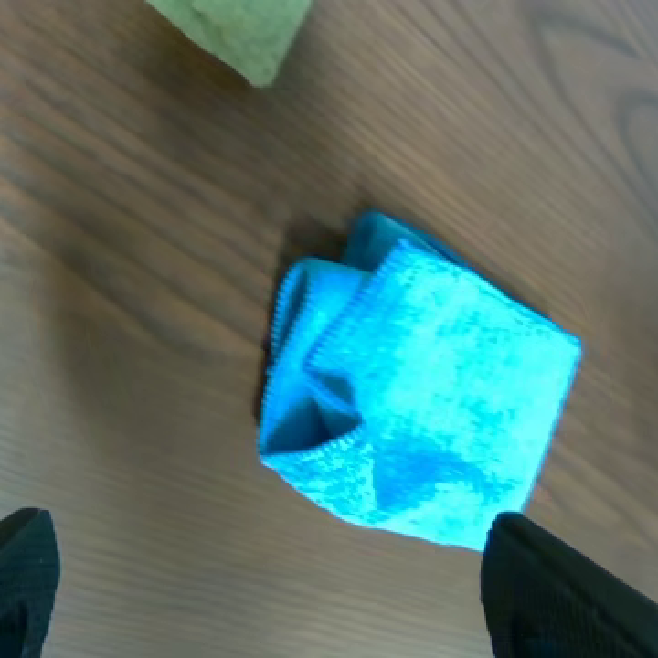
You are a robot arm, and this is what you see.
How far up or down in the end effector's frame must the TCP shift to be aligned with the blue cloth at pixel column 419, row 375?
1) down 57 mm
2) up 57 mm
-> 1
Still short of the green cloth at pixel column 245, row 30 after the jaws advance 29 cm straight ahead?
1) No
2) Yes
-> 1
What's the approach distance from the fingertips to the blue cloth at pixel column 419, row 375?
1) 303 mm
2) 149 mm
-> 2
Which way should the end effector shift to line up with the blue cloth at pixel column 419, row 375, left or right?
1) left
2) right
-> 2
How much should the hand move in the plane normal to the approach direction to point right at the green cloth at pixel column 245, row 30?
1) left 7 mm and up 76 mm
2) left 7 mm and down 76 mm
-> 1
